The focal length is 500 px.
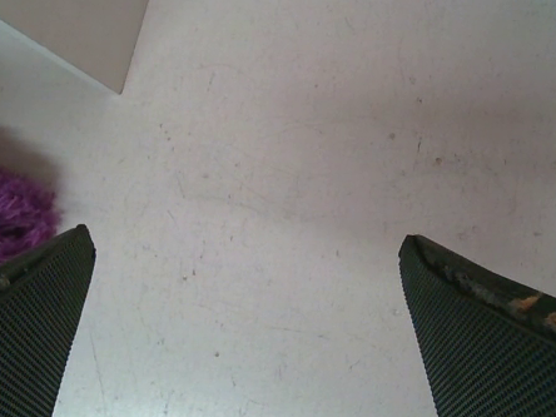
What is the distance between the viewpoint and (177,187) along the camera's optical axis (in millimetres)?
287

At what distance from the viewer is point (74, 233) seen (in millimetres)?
137

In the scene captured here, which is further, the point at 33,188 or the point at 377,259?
the point at 33,188

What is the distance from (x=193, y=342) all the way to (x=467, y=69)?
0.646 feet

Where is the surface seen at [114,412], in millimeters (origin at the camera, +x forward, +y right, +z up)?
(274, -91, -113)

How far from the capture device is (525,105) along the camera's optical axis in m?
0.230

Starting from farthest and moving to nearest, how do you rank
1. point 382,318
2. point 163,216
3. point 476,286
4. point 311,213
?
point 163,216 > point 311,213 > point 382,318 > point 476,286

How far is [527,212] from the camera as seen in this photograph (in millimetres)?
223

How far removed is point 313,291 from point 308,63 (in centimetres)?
12.3

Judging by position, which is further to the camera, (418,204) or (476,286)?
(418,204)

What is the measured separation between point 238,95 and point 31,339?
0.663ft

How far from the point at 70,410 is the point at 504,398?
263 millimetres

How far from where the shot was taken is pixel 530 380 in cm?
8.5

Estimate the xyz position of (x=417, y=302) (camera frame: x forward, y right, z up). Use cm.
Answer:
(14.0, 3.8, -2.6)

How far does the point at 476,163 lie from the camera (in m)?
0.234

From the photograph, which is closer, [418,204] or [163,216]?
[418,204]

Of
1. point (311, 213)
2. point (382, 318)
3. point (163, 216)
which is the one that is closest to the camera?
point (382, 318)

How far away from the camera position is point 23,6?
9.25 inches

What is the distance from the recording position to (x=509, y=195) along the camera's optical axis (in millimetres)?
226

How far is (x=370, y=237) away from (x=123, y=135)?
16.7 cm

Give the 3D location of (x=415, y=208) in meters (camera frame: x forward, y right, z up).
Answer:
(0.239, 0.065, 0.000)

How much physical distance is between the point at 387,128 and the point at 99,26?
0.178 meters

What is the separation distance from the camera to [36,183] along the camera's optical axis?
31.7 cm
